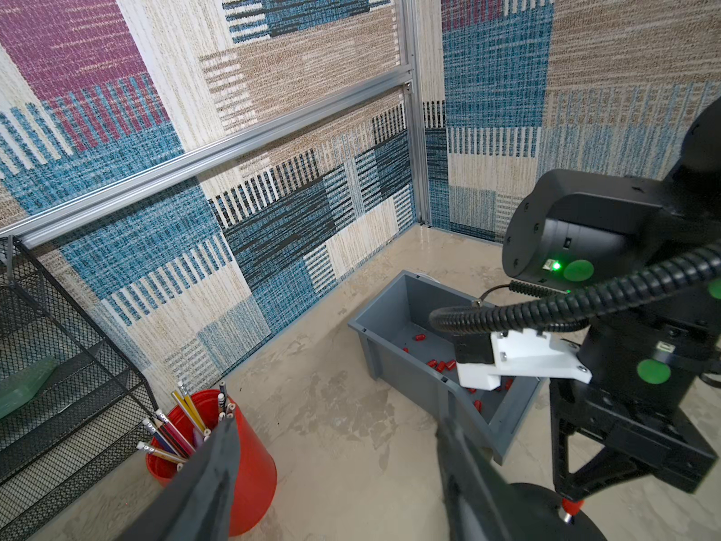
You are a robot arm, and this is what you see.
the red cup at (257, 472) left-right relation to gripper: left
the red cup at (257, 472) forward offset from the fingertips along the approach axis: 17.1 centimeters
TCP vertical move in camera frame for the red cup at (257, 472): down
